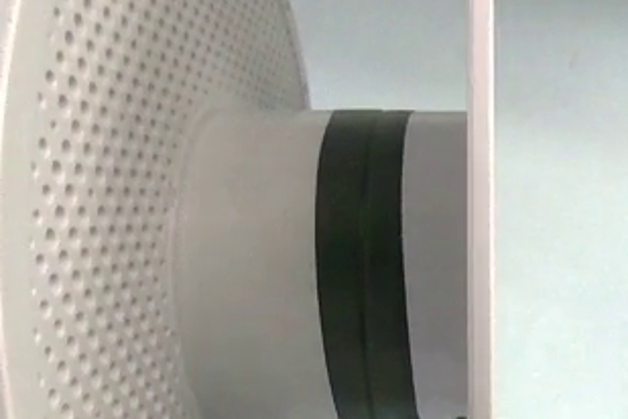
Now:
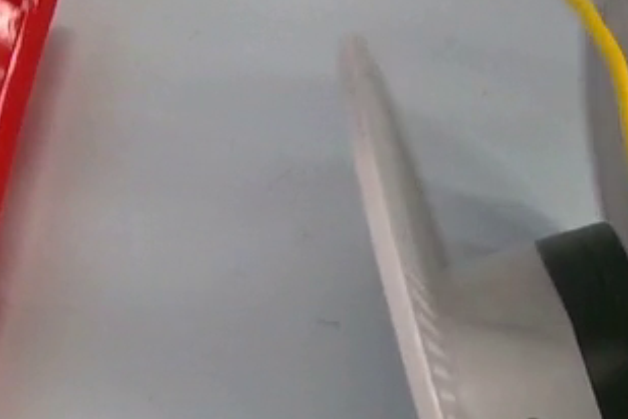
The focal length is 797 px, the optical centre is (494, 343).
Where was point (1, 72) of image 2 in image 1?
out of view
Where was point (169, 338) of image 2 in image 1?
out of view
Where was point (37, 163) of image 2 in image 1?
out of view
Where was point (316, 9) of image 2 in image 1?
out of view
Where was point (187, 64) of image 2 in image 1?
out of view
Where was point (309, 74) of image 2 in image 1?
out of view
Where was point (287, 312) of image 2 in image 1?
out of view
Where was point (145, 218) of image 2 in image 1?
out of view
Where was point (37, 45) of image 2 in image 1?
out of view
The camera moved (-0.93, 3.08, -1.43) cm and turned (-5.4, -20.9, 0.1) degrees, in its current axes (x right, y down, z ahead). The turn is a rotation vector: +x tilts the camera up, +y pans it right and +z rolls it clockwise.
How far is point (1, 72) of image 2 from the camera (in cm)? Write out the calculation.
In image 1: out of view, so can't triangulate
Depth by eye ≈ 31.8 cm
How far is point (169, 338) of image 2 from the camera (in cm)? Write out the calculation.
In image 1: out of view, so can't triangulate
Depth by eye ≈ 33.0 cm
